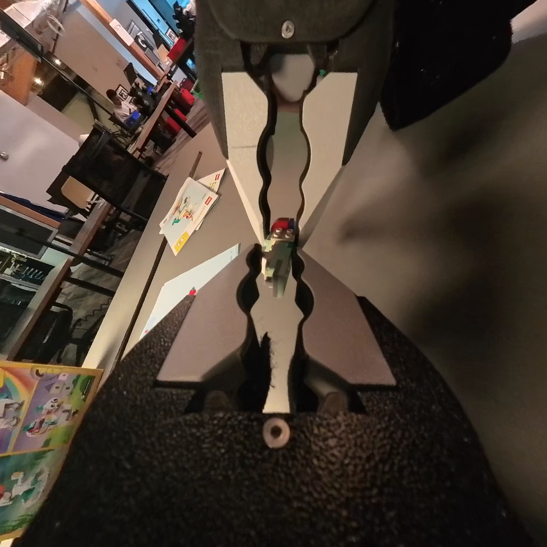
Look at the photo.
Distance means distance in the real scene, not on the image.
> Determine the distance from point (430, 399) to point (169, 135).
610.1 centimetres
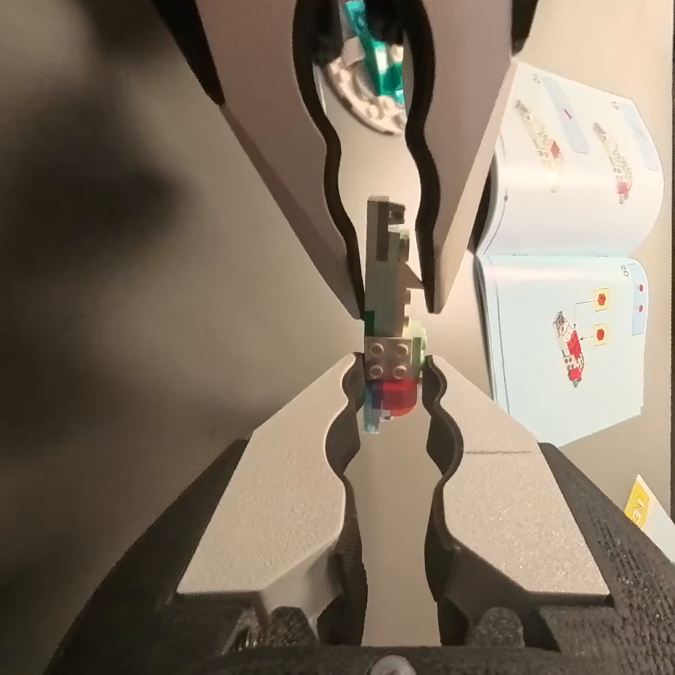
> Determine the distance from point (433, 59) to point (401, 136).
12.5 centimetres
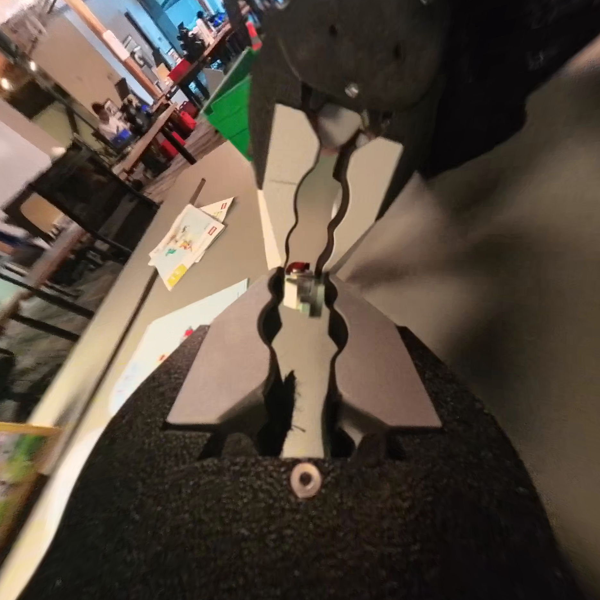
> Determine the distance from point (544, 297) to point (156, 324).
38.8 centimetres
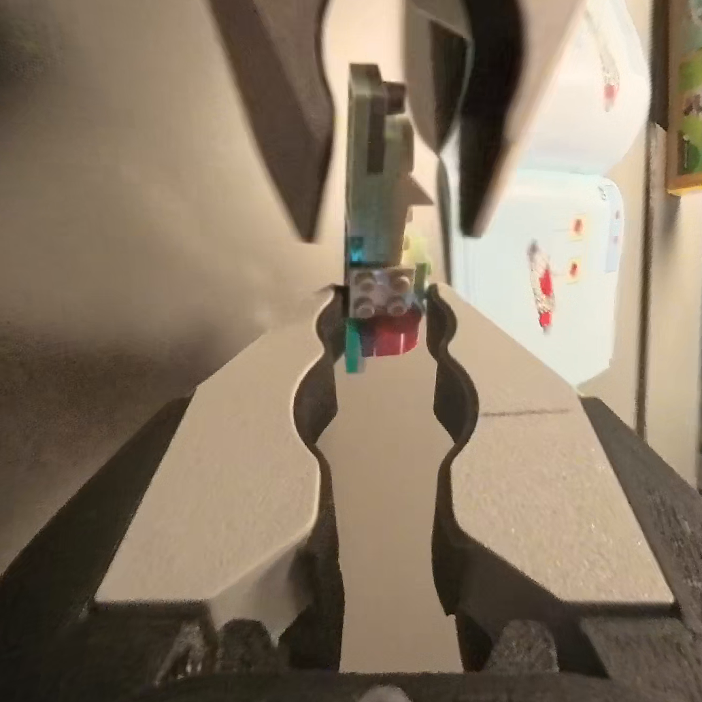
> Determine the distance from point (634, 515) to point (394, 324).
7.6 centimetres
